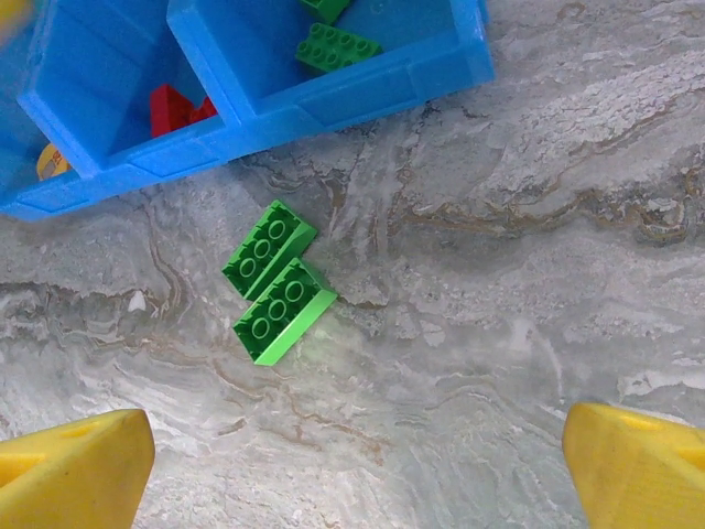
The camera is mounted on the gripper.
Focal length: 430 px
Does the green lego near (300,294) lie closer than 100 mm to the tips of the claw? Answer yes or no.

no

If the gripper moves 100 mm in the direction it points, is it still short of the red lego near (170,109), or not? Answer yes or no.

yes

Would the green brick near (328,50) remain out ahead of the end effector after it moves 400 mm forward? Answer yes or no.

no

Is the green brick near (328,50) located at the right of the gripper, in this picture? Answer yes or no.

no

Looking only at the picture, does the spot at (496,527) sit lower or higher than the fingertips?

lower

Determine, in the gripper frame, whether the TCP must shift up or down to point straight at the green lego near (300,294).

down

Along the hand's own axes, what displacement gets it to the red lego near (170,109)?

153 mm to the left, 37 mm up, 309 mm forward

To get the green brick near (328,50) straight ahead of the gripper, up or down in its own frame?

up

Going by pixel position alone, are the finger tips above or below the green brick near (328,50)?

below

